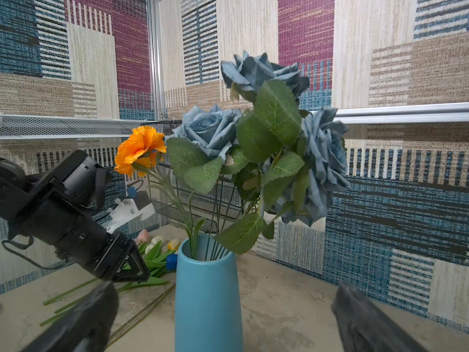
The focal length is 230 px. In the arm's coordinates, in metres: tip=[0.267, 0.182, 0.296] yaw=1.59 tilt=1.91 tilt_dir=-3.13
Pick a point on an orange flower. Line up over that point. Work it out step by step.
Orange flower: pixel (145, 141)
Going straight down, the gripper lands: below the picture
Gap right in the picture ≈ -0.110 m
Gap up in the picture ≈ 0.241 m
Picture right, in the arm's axes = (cos(yaw), sin(yaw)) = (cos(1.59), sin(1.59)) = (-0.019, 1.000)
Picture up, in the arm's axes = (-sin(yaw), cos(yaw)) = (-1.000, -0.019)
Move = gap right · picture right + gap up · picture up = -0.110 · (-0.019, 1.000) + 0.241 · (-1.000, -0.019) = (-0.239, -0.115) m
New position = tip + move = (0.267, 0.182) + (-0.239, -0.115) = (0.028, 0.067) m
Distance to move = √((-0.239)² + (-0.115)²) = 0.265 m
Lined up already (within 0.02 m)? 0.265 ≥ 0.02, so no
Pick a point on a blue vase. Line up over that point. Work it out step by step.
Blue vase: pixel (207, 293)
Going straight down, the gripper lands: below the picture
Gap right in the picture ≈ -0.018 m
Gap up in the picture ≈ 0.147 m
Picture right, in the arm's axes = (cos(yaw), sin(yaw)) = (cos(1.59), sin(1.59)) = (-0.019, 1.000)
Picture up, in the arm's axes = (-sin(yaw), cos(yaw)) = (-1.000, -0.019)
Move = gap right · picture right + gap up · picture up = -0.018 · (-0.019, 1.000) + 0.147 · (-1.000, -0.019) = (-0.147, -0.021) m
New position = tip + move = (0.267, 0.182) + (-0.147, -0.021) = (0.120, 0.161) m
Distance to move = √((-0.147)² + (-0.021)²) = 0.148 m
Lined up already (within 0.02 m)? 0.148 ≥ 0.02, so no
